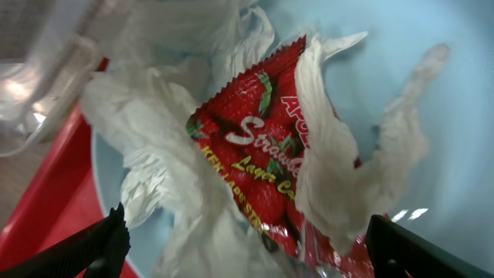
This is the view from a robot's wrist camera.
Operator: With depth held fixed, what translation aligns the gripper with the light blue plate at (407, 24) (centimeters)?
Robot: right by 6.5 cm, up by 7.0 cm
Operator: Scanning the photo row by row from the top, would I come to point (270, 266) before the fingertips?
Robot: no
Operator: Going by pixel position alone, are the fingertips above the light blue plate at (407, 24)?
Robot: no
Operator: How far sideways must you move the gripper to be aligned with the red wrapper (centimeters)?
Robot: right by 0.1 cm
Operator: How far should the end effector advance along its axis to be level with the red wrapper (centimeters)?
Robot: 1.6 cm
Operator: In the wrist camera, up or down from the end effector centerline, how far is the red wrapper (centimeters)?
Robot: up by 3.4 cm
